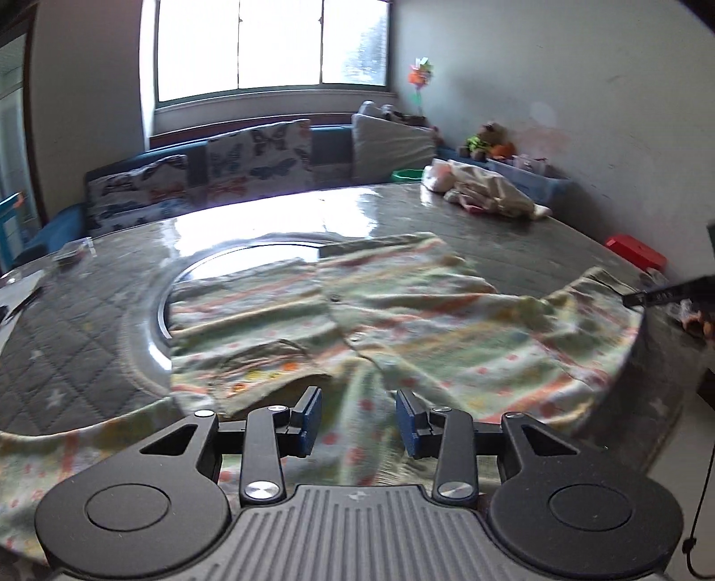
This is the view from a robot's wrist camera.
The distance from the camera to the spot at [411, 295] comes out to 0.33 meters.
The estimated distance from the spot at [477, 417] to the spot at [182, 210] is 1.73 meters.
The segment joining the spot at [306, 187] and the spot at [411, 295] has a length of 1.63 meters.
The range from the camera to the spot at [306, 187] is 1.76 meters.
